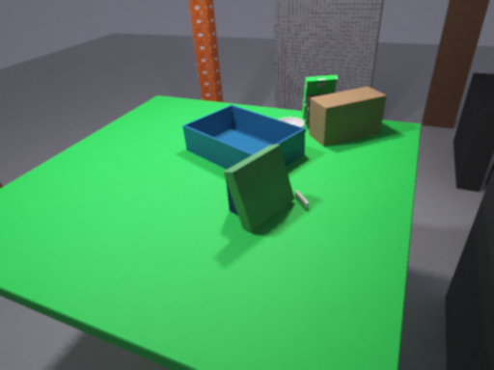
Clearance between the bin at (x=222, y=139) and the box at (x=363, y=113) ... 6.4 centimetres
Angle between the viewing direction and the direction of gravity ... 56°
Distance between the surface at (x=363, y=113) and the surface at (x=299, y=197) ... 34.9 centimetres
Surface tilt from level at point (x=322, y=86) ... 73°
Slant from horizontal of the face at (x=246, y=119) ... 90°
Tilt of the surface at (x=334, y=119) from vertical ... 0°
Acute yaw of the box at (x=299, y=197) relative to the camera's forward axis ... 19°
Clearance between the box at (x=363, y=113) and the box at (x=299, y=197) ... 23.5 centimetres
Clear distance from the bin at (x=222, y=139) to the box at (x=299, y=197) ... 9.5 centimetres
